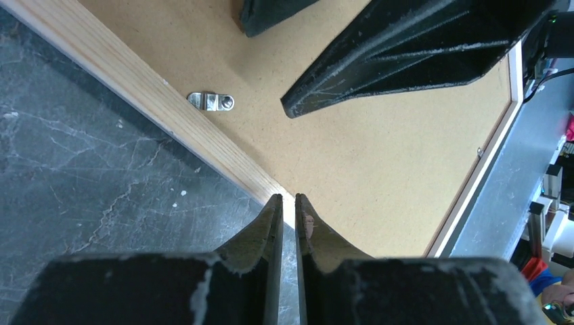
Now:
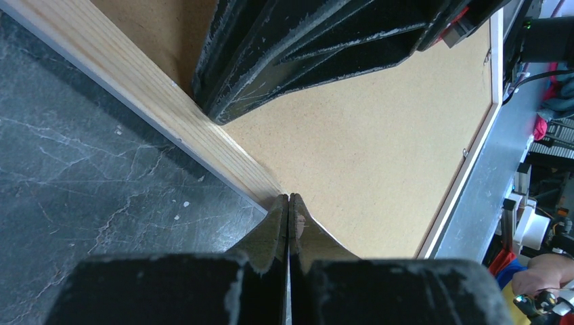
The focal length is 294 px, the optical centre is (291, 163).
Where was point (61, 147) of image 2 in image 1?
[70, 138]
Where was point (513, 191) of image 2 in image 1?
[542, 194]
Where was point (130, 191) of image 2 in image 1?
[131, 179]
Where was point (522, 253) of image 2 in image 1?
[553, 260]
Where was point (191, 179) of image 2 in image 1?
[188, 170]
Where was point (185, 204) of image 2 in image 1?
[183, 193]
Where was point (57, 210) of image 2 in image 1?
[66, 193]
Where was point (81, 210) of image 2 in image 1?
[87, 194]
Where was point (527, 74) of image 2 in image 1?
[555, 71]
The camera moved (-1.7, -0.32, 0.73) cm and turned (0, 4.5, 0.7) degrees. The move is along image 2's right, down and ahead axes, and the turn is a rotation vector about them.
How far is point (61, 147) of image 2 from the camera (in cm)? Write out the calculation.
In image 1: (70, 138)
Lens distortion: small
Without the rotation = (70, 138) rotated by (0, -4.5, -0.7) degrees = (31, 139)
Disparity in x = 31 - 61 = -30 px
Pixels from centre = 31 - 291 = -260 px
Depth = (focal length · move right - pixels from centre · move ahead) / disparity = (294 · (-1.7) - (-260) · 0.73) / (-30) = (-499.8 - (-189.8)) / (-30) = -310 / (-30) = 10.3 cm
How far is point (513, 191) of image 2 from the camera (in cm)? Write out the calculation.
In image 1: (542, 194)
Lens distortion: small
Without the rotation = (542, 194) rotated by (0, -4.5, -0.7) degrees = (505, 189)
Disparity in x = 505 - 513 = -8 px, too small to triangulate
Estimated depth ≈ 85.5 cm
